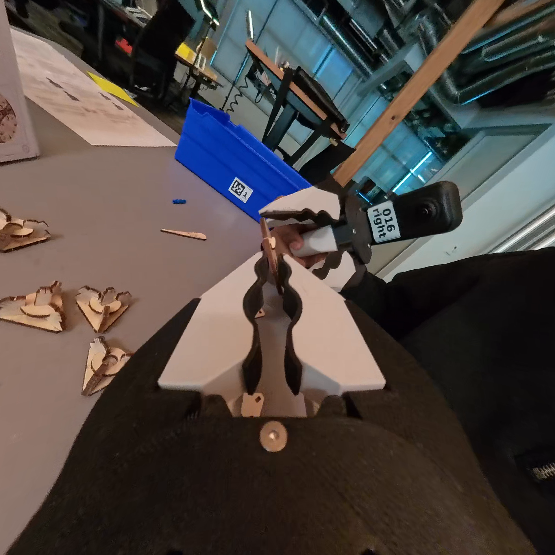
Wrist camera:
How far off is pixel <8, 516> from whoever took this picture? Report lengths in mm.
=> 90 millimetres
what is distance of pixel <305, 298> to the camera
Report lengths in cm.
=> 9.7 centimetres
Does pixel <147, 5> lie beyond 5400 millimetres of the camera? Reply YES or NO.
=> NO
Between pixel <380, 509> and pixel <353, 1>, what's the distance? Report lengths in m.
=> 5.650 metres
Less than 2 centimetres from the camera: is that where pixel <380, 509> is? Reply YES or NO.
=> NO
